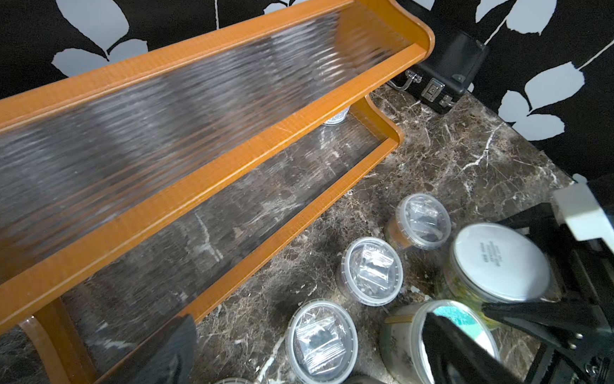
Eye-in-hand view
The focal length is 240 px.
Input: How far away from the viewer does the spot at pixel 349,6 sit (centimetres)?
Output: 32.0
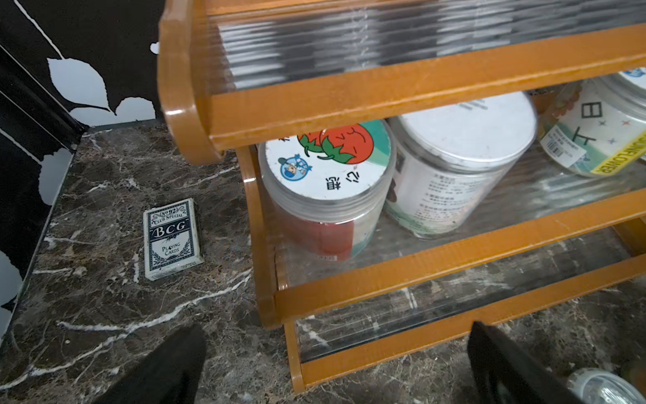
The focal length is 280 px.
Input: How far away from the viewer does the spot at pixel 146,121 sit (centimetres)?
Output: 52.6
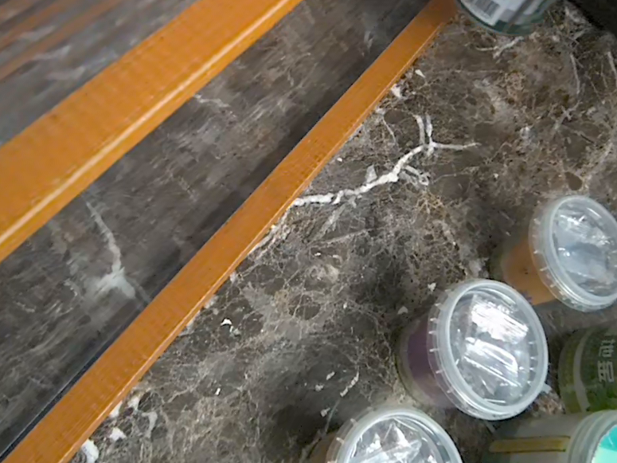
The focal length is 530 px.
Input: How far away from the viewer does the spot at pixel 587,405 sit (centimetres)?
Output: 34.4
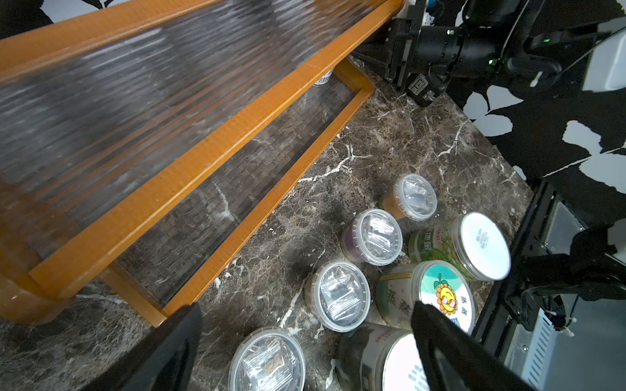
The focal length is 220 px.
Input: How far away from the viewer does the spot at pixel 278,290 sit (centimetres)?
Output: 28.4
